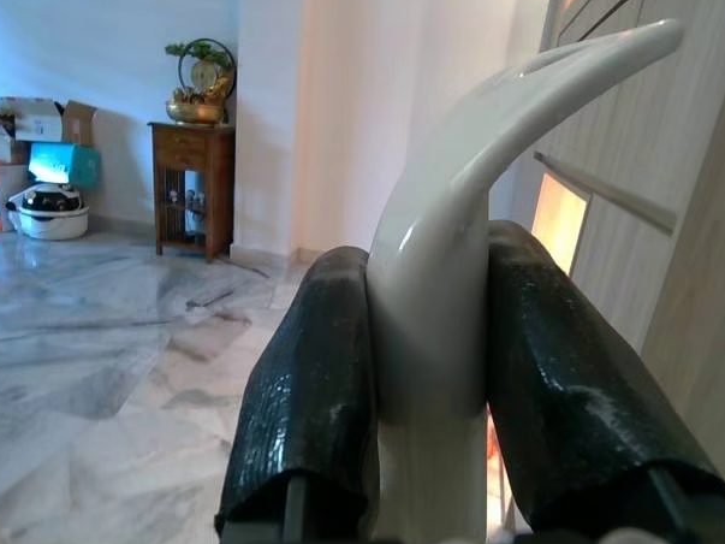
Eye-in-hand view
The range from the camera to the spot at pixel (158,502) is 1074 millimeters.
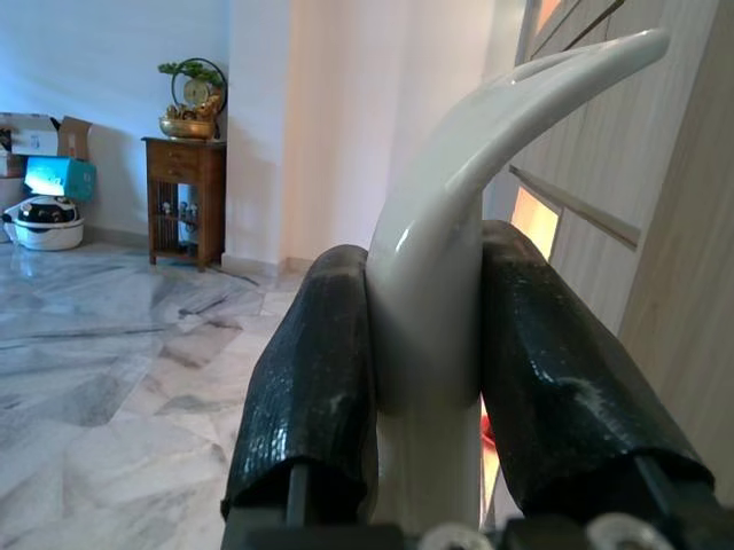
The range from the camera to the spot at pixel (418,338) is 73 millimeters.
